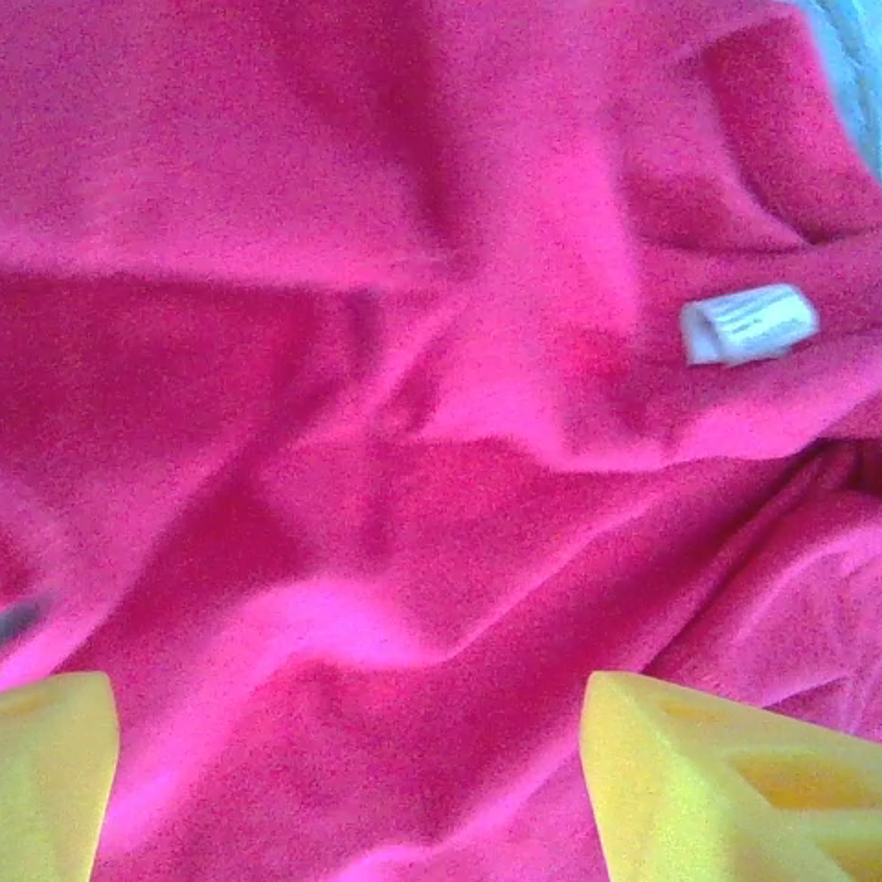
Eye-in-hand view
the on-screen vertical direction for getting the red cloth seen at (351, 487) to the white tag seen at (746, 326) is up
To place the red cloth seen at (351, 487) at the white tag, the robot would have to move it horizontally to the right in the image.
